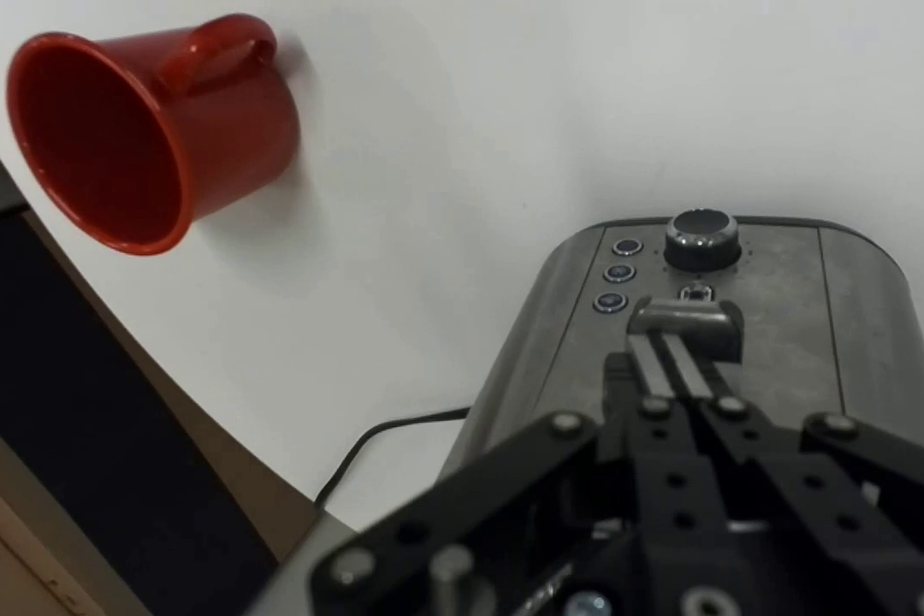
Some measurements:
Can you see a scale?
nope
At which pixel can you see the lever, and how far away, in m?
[704, 315], 0.183m
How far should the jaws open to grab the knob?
The knob: about 0.026m.
